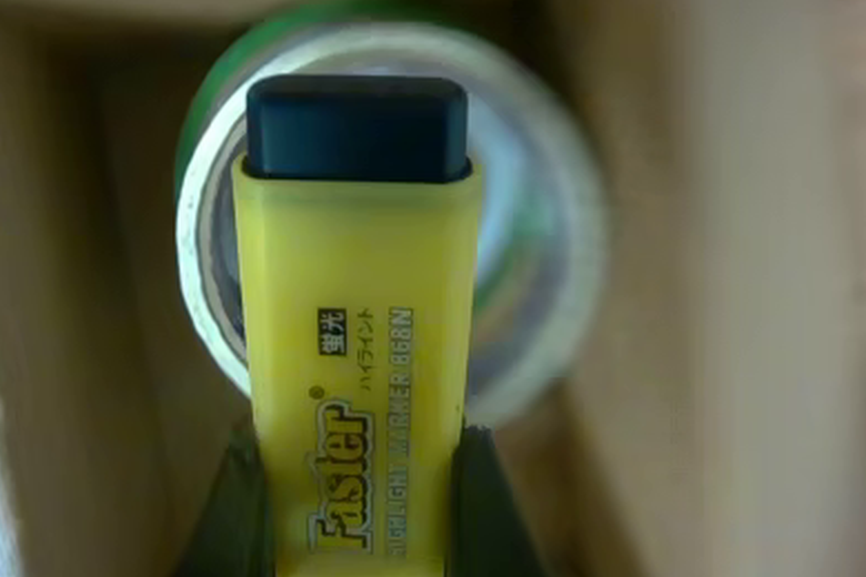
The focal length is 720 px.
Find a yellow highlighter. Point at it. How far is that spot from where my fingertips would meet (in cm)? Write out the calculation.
Where the fingertips would meet: at (362, 470), depth ≈ 9.5 cm
Yellow highlighter: at (354, 174), depth ≈ 7.3 cm
Ahead = object depth - fingertip depth = 7.3 - 9.5 = -2.2 cm
Right of the fingertips ≈ -0.1 cm
Down from the fingertips ≈ -3.8 cm
Straight-line distance = √(ahead² + right² + down²) = √((-2.2)² + (-0.1)² + (-3.8)²) = 4.4 cm
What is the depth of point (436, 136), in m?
0.072
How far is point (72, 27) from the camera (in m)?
0.178
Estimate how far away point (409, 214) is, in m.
0.073
